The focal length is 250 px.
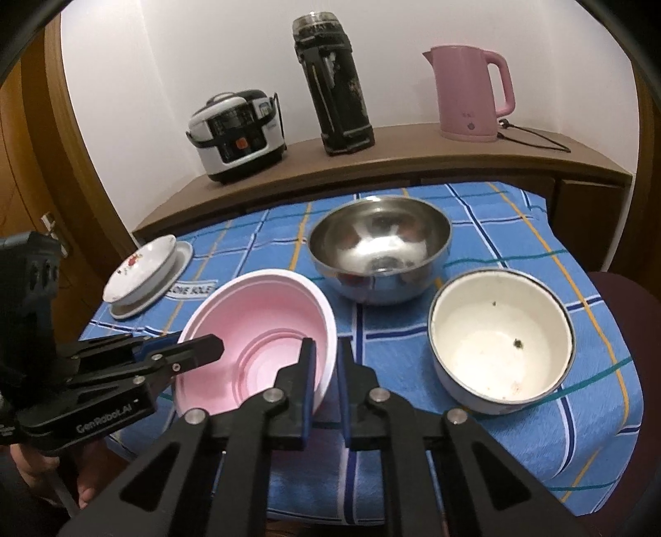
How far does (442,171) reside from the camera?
1.285ft

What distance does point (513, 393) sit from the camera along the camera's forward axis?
127 mm

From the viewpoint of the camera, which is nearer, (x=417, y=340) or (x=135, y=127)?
(x=417, y=340)

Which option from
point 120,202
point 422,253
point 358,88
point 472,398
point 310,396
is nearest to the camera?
point 310,396

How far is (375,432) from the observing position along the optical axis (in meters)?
0.067

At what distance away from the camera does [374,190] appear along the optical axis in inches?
17.10

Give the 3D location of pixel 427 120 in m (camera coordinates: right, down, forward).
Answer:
(0.337, -0.521, 0.637)

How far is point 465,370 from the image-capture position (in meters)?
0.154

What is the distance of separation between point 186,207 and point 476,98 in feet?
2.277

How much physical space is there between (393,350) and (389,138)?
0.540 metres

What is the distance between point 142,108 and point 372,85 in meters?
0.752

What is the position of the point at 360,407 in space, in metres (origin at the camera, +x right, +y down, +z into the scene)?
(0.013, 0.042, 0.076)

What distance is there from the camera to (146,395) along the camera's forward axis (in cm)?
9.1

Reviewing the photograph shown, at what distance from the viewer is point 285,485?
0.407ft

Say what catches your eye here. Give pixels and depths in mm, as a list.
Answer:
- white enamel bowl [499,339]: 161 mm
- plate [140,273]: 413 mm
- pink plastic bowl [264,331]: 190 mm
- steel bowl [379,248]: 262 mm

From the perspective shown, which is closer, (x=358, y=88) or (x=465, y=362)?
(x=465, y=362)

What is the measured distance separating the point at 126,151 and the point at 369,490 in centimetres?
88.5

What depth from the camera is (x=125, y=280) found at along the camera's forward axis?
0.389 metres
